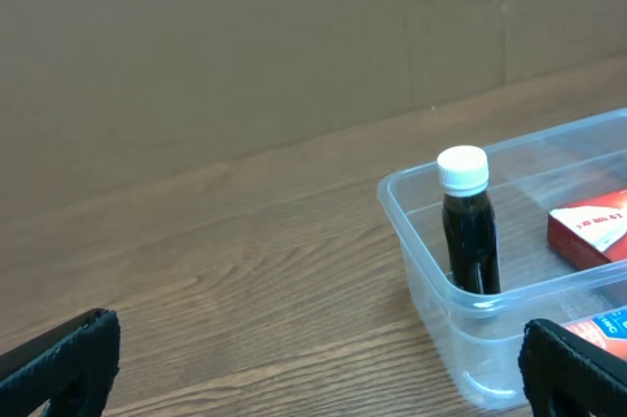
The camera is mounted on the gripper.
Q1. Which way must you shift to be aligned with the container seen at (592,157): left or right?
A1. To bring the tool in line with the container seen at (592,157), nudge it right.

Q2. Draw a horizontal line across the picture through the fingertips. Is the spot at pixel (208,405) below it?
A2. Yes.

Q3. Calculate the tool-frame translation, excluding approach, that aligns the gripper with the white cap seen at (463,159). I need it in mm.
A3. The alignment correction needed for the white cap seen at (463,159) in the end effector's frame is 88 millimeters right and 27 millimeters down.

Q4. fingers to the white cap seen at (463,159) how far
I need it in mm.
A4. Right now, the white cap seen at (463,159) is 191 millimeters from the gripper tips.

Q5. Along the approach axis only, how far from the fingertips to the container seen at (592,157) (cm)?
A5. Counting only the direction the gripper points, the container seen at (592,157) is ahead of the jaw tips by 21.2 centimeters.

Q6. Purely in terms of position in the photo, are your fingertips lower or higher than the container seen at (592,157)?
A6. In the photo, the fingertips appear lower than the container seen at (592,157).

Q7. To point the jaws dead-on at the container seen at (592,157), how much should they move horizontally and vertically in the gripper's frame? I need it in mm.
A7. The in-plane displacement from the gripper axis to the container seen at (592,157) amounts to 199 millimeters right and 43 millimeters down.

